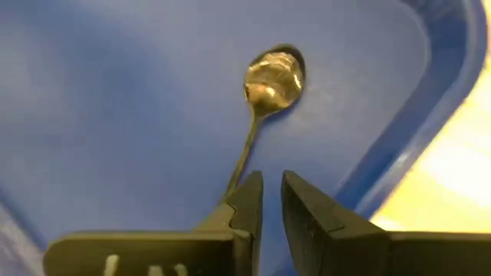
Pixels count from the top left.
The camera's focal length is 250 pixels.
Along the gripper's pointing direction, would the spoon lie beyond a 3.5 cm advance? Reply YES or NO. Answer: YES
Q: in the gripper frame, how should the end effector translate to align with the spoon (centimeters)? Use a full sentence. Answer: The sideways and vertical offset from the gripper's axis to the spoon is 0.7 cm right and 3.9 cm up.
